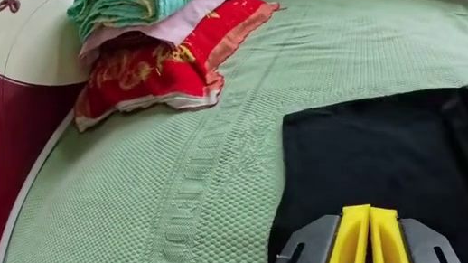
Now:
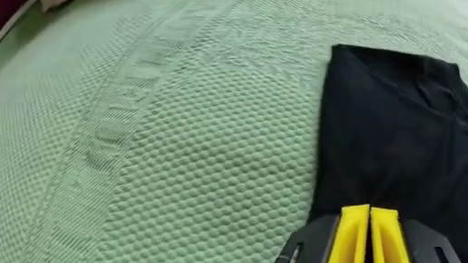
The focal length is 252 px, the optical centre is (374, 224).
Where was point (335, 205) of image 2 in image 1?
out of view
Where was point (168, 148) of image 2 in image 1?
[221, 243]
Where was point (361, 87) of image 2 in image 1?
[348, 166]
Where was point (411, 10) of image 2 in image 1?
[388, 69]
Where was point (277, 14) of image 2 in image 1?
[277, 116]
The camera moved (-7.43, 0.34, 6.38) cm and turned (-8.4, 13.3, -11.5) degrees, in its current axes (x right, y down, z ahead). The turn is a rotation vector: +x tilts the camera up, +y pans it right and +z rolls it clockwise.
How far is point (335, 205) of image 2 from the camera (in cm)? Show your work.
Same point in image 1: out of view, so can't triangulate
Depth by eye ≈ 19.6 cm
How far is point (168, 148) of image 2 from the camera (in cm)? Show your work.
Same point in image 1: (221, 243)
Lens distortion: too large to triangulate
Depth by eye ≈ 16.0 cm
